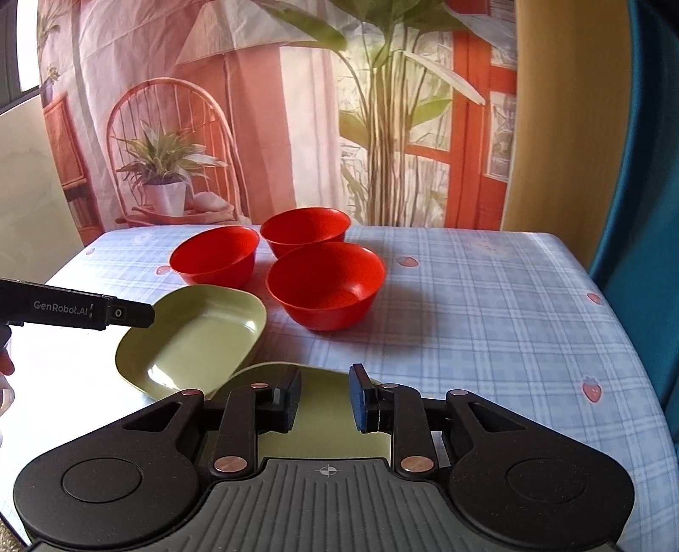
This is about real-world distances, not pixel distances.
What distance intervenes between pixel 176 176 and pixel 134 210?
0.722 ft

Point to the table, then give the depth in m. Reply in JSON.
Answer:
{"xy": [489, 305], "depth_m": 0.329}

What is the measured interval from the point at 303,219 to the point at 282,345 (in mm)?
214

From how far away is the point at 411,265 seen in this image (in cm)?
40.5

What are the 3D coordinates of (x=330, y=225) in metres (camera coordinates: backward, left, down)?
(-0.441, -0.008, -0.101)

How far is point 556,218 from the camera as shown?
1.605 ft

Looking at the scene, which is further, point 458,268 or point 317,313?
point 458,268

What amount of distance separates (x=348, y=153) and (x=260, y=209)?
0.762ft

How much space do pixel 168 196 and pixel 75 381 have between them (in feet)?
1.72

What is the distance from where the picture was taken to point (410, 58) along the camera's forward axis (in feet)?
1.25

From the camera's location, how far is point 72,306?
0.15 m

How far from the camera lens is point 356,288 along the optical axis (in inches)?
13.97

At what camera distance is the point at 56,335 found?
34.3 cm

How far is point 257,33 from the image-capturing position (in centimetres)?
40.3

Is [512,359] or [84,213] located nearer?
[512,359]

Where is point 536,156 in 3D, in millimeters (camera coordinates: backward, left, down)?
(-421, -366, -244)

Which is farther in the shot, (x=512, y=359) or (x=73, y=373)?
(x=73, y=373)

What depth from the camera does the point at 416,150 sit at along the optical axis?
48.0 cm
